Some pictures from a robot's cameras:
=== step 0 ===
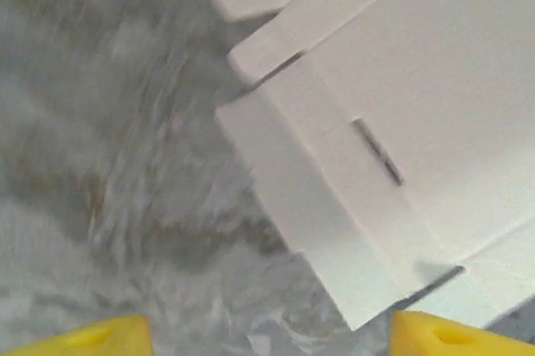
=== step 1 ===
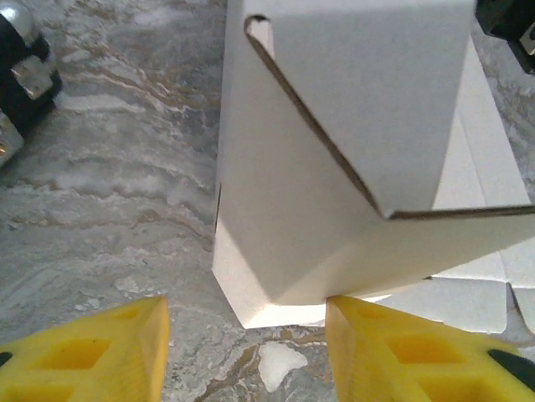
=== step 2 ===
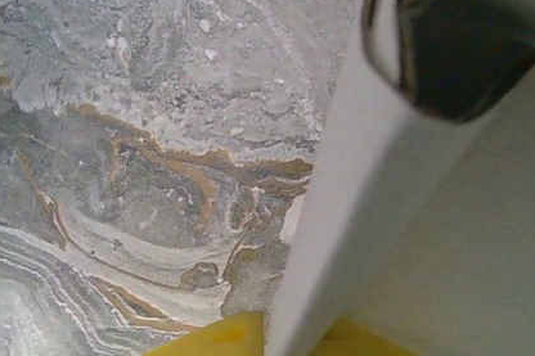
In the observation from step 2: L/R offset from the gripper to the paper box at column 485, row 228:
right by 0.046 meters
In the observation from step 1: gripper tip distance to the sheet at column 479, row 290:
0.155 meters
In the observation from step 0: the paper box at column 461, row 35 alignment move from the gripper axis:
right by 0.089 meters, up by 0.020 meters
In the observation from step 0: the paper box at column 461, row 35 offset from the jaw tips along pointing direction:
0.164 meters
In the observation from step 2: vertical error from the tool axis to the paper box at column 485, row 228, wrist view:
up by 0.012 meters
